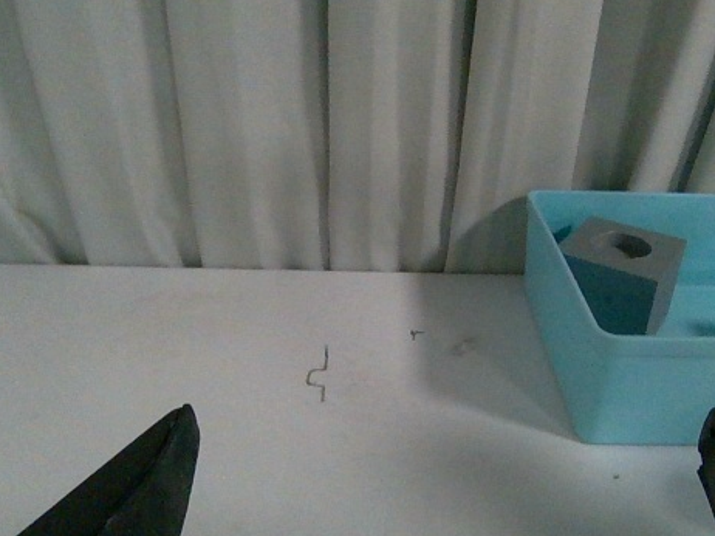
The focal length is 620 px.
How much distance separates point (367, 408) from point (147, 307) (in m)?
0.253

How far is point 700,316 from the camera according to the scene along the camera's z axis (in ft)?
1.922

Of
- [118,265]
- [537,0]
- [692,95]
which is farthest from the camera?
[118,265]

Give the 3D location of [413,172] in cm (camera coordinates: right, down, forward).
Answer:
(5.4, -9.0, 59.0)

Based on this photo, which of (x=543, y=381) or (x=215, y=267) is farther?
(x=215, y=267)

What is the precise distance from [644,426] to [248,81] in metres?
0.422

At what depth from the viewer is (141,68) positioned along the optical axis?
0.548 m

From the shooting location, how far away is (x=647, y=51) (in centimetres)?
53.2

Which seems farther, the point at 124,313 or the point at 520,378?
the point at 124,313

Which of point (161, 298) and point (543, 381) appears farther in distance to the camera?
point (161, 298)

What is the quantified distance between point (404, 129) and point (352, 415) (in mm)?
260

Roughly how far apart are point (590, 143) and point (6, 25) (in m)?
0.530

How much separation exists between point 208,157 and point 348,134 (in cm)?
13.5

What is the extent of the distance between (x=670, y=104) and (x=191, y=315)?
0.480 m

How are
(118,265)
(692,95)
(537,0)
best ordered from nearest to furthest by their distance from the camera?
(537,0) → (692,95) → (118,265)

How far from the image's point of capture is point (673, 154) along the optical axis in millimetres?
572

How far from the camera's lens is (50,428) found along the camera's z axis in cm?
47.0

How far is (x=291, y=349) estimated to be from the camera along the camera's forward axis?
0.548 m

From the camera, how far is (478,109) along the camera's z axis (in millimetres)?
543

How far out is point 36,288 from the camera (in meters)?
0.634

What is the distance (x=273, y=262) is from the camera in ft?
2.164

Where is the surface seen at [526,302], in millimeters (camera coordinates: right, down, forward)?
(168, 35, 605)

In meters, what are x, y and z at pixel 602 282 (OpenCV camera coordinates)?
(0.209, 0.013, 0.517)
